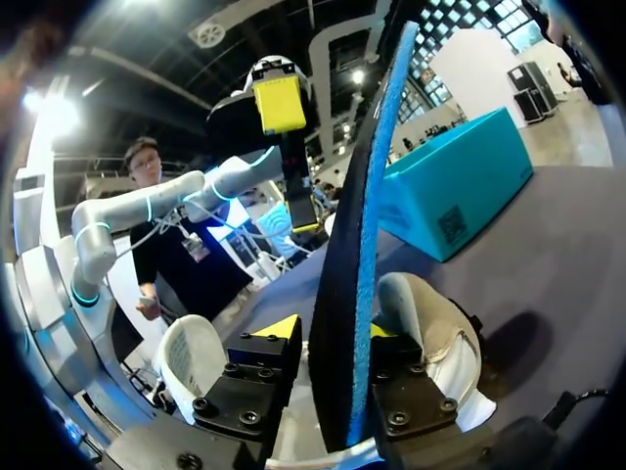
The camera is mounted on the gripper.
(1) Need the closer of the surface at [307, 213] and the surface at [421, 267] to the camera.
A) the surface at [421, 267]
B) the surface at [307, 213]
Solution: B)
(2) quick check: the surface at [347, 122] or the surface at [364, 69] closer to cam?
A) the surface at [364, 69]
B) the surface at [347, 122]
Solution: A)
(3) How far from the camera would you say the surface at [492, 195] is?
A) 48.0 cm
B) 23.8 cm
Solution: B)
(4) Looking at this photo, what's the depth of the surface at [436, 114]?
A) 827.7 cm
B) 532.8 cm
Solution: B)
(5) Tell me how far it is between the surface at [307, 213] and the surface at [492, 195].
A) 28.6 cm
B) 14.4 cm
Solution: A)
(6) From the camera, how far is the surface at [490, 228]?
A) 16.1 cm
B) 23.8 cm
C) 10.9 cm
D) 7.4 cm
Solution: B)
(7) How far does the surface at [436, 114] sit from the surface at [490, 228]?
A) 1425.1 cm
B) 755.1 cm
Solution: B)
